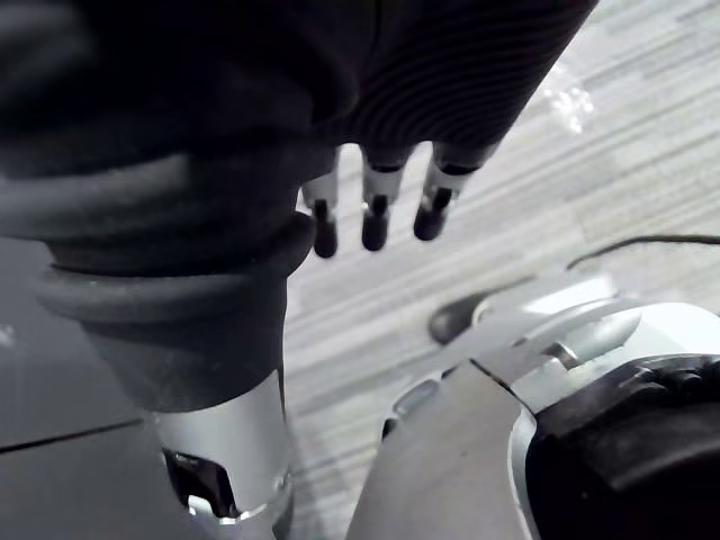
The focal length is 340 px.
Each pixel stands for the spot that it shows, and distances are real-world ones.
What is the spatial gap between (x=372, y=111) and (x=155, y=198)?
55 mm

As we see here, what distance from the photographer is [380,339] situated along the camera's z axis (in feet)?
1.92

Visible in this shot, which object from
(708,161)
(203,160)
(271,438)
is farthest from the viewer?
(708,161)

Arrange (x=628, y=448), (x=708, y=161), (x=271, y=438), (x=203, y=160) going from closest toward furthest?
1. (x=203, y=160)
2. (x=271, y=438)
3. (x=628, y=448)
4. (x=708, y=161)

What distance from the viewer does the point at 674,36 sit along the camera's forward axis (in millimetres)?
533

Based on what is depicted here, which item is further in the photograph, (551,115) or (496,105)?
(551,115)

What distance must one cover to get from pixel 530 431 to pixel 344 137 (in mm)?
118

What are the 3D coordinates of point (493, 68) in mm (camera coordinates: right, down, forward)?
(31, -46, 73)

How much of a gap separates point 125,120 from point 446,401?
0.14 m

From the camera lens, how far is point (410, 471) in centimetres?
10.0

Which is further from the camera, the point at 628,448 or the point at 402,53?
the point at 628,448

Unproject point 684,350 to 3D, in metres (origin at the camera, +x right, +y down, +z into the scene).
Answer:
(0.157, 0.032, 0.158)

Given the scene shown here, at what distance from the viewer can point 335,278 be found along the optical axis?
61.5cm

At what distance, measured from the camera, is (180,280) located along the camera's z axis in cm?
5.5

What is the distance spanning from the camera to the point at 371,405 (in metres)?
0.57

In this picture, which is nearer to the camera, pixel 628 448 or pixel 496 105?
pixel 496 105

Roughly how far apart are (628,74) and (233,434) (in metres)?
0.76

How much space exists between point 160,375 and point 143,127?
0.142 feet

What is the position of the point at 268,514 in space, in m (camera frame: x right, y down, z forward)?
(-0.021, 0.059, 0.087)

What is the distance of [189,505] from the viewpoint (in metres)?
0.08

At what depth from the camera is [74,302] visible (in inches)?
2.10

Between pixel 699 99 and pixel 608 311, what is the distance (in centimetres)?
60.9

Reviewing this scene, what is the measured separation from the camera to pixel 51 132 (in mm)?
41
